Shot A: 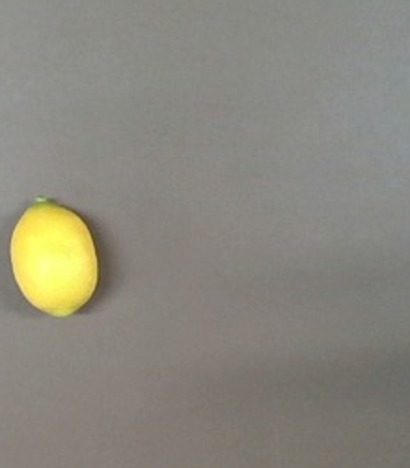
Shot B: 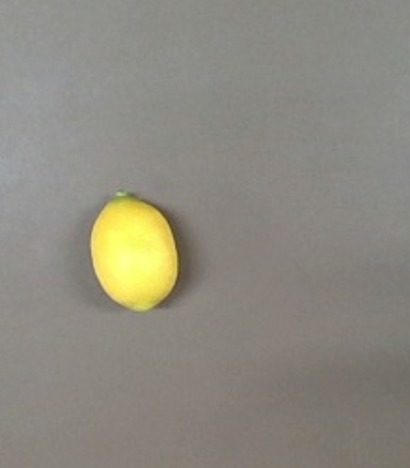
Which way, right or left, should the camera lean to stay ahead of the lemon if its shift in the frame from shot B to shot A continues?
Left
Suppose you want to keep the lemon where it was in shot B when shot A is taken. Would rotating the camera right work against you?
Yes
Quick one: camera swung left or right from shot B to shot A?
Right
